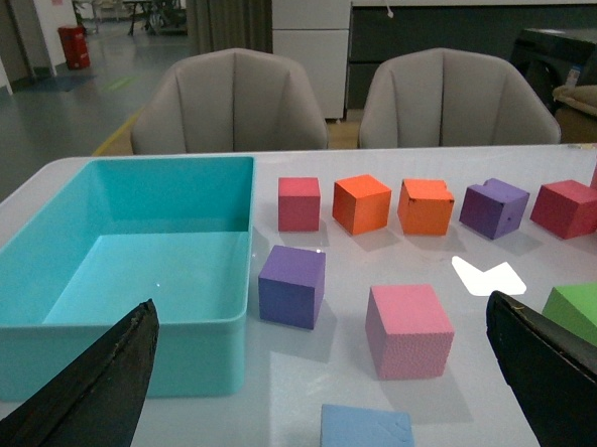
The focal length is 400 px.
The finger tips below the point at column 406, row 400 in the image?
no
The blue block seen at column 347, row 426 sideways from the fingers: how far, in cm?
4.0 to the right
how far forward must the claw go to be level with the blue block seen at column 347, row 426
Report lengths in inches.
3.2
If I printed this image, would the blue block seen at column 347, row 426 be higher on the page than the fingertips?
no
